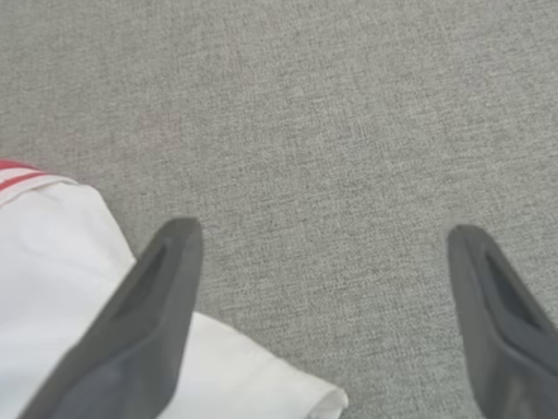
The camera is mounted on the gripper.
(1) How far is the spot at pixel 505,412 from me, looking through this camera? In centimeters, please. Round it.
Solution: 8 centimeters
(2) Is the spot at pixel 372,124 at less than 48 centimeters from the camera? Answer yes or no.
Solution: Yes
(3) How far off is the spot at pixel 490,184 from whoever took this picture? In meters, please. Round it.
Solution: 0.20 meters
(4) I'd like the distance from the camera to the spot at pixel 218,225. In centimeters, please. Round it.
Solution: 21 centimeters
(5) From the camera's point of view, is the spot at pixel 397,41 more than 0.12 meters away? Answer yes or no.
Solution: Yes
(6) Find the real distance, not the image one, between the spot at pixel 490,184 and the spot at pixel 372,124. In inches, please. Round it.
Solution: 2 inches
